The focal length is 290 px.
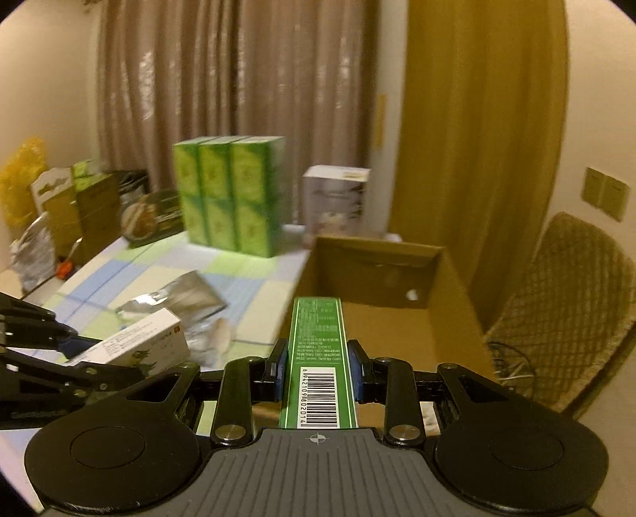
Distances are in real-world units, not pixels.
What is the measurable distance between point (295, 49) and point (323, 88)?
0.895 ft

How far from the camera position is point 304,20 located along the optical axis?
1105mm

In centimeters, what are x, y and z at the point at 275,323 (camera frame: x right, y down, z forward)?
(-6.7, 7.9, 48.7)

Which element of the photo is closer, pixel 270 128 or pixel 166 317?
pixel 166 317

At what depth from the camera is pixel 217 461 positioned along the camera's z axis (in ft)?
0.156

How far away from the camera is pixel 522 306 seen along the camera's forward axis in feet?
2.304

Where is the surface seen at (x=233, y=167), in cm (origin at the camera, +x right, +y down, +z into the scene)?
(-17.2, -22.3, 57.6)

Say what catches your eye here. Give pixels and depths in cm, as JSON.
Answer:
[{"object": "green carton", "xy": [318, 354], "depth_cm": 11.9}]

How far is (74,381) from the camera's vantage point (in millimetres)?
113

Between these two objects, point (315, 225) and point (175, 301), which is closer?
point (175, 301)

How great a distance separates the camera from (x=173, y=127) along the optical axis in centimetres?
143.7

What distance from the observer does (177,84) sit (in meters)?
1.287

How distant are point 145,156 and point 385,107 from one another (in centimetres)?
148.9

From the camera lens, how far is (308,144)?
1.471 meters

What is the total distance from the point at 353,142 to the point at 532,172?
0.957 metres

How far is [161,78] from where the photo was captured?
130.9cm

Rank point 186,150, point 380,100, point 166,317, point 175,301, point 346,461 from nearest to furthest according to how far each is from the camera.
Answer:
point 346,461, point 166,317, point 175,301, point 186,150, point 380,100

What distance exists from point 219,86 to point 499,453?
5.656 feet
